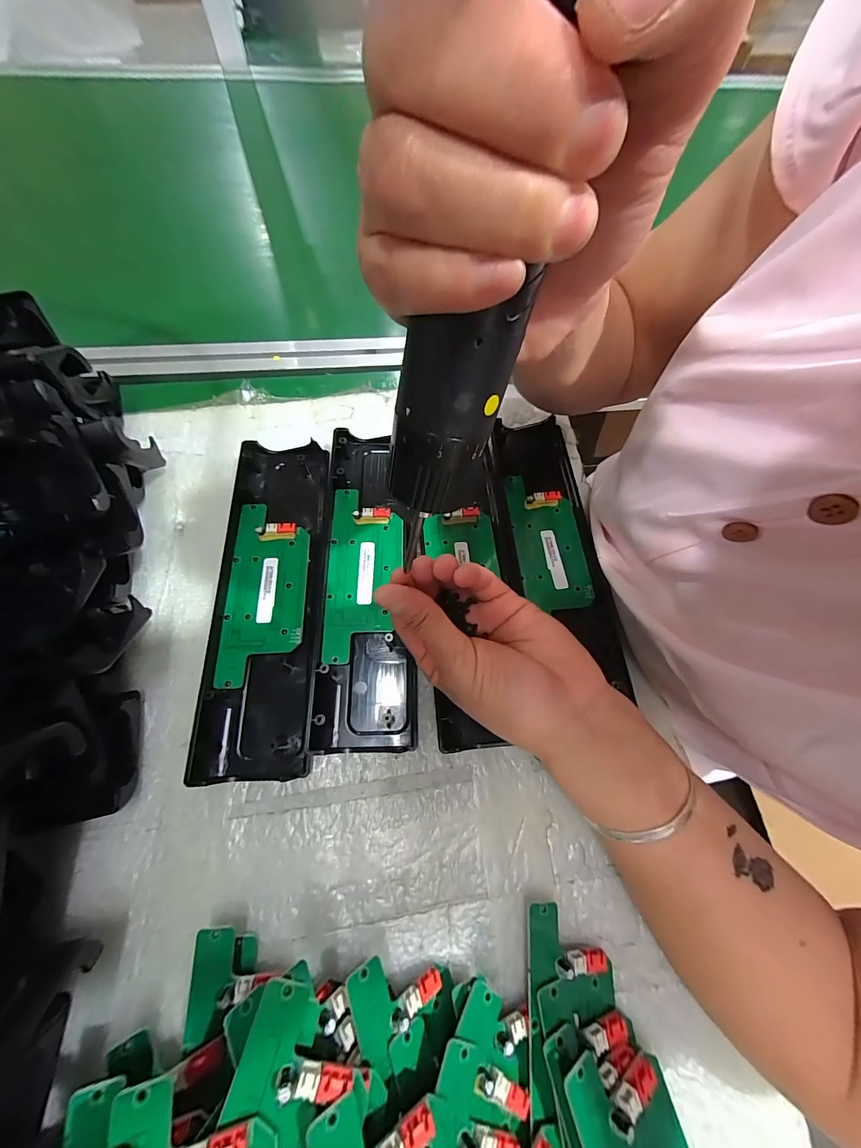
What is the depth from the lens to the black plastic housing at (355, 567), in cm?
28.2
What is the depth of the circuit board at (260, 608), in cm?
27.3
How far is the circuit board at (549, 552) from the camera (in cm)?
29.3
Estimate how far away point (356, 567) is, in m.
0.278
